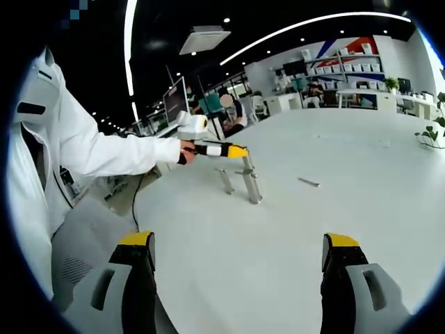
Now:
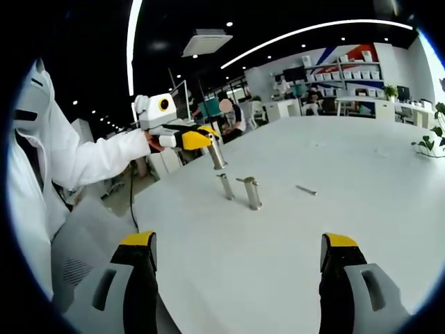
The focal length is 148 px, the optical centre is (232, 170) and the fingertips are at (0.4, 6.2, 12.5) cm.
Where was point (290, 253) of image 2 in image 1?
[290, 249]
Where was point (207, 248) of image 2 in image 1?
[206, 245]
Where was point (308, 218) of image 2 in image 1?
[310, 212]
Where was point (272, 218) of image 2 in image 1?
[273, 212]
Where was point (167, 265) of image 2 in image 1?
[167, 263]
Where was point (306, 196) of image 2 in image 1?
[308, 188]
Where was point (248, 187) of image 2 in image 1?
[247, 180]
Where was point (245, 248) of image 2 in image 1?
[245, 244]
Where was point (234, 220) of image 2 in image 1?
[235, 215]
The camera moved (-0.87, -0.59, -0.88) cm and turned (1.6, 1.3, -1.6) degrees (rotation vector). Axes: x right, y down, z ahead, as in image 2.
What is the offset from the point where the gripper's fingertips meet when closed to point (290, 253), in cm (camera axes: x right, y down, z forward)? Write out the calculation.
Same point in image 1: (290, 249)
Lens distortion: too large to triangulate
Estimated depth: about 17.2 cm
Right of the camera: about 8.1 cm
Down from the camera: about 11.7 cm
From the fingertips = (right, down, depth) - fingertips = (8.1, 11.7, 17.2) - (0.4, 6.2, 12.5) = (7.7, 5.5, 4.7) cm
Is that point where the fingertips would close? no
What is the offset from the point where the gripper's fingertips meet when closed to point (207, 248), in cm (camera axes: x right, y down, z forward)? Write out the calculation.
Same point in image 1: (206, 245)
Lens distortion: too large to triangulate
Estimated depth: about 22.2 cm
Right of the camera: about -4.2 cm
Down from the camera: about 13.3 cm
From the fingertips = (right, down, depth) - fingertips = (-4.2, 13.3, 22.2) - (0.4, 6.2, 12.5) = (-4.6, 7.1, 9.7) cm
Is that point where the fingertips would close? no
